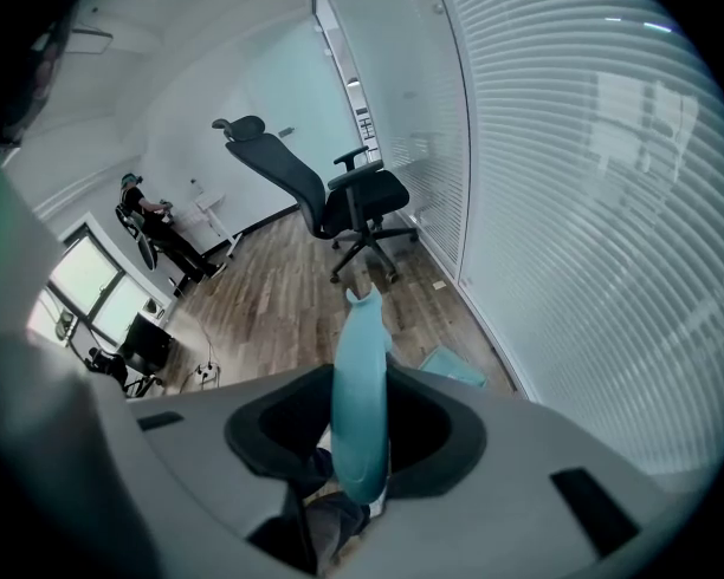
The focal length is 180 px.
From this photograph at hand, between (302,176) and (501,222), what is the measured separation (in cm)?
95.3

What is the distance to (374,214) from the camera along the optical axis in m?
0.799

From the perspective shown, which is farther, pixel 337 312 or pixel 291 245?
pixel 291 245

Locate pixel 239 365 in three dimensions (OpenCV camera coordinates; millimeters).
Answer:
(-782, 497, 966)

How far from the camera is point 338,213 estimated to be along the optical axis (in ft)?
2.744

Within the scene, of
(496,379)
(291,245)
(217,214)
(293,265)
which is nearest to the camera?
(496,379)

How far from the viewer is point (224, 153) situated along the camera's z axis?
155.8 cm

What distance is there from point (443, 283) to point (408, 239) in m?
0.478

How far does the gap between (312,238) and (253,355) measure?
1.206 meters

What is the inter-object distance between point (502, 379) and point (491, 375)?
0.048 m

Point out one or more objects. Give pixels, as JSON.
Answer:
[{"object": "black office chair", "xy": [341, 190]}]

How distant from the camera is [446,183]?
636 mm

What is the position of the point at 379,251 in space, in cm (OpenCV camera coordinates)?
(10.6, -23.7, 106.8)

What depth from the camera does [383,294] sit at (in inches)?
39.79

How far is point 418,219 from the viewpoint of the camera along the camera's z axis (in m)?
1.111

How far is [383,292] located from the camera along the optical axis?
1.021 metres

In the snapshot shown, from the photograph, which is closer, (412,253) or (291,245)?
(412,253)

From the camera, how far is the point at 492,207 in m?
0.446
